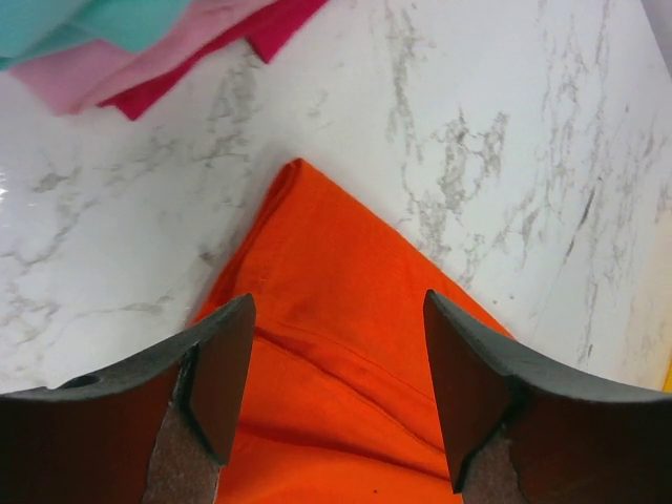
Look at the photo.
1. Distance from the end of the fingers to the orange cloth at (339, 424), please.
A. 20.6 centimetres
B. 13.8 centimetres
B
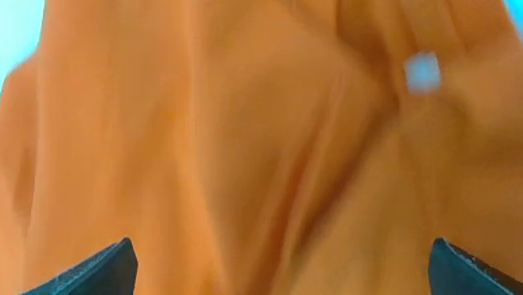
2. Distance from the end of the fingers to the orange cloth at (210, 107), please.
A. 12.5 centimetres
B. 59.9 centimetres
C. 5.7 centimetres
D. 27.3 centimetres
C
